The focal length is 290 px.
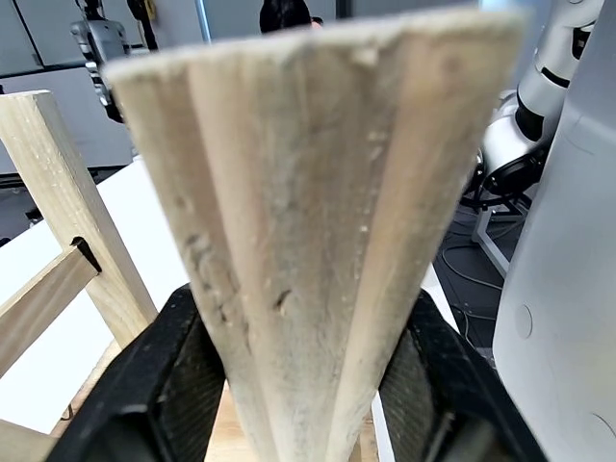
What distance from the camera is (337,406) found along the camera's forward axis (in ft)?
0.24

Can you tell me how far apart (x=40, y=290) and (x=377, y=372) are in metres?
0.21

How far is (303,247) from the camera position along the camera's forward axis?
51 mm

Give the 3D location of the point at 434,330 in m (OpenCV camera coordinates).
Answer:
(0.026, 0.016, 0.060)

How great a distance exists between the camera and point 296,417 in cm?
7.5

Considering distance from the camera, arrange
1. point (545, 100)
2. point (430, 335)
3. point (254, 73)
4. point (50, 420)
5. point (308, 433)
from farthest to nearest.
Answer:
point (545, 100) > point (50, 420) > point (308, 433) > point (430, 335) > point (254, 73)

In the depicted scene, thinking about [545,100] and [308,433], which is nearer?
[308,433]

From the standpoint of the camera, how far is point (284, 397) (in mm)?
71

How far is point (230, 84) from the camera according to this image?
1.53 inches

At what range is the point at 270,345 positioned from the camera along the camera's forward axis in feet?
0.20

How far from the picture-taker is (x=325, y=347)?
0.06 m

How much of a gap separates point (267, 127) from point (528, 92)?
417mm

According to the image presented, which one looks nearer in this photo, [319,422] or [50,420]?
[319,422]

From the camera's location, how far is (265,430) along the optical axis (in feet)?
0.27

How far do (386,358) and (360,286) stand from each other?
0.02 m

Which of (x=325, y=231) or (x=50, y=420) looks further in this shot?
(x=50, y=420)

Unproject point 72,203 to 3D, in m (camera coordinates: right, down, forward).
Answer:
(-0.149, -0.031, 0.185)

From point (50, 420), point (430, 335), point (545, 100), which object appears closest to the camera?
point (430, 335)

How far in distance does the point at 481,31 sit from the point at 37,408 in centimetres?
35.6

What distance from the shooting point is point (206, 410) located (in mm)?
66

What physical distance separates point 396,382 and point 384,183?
46 mm

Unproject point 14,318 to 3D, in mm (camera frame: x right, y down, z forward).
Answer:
(-168, 38, 166)

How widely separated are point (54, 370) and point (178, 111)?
33.7cm
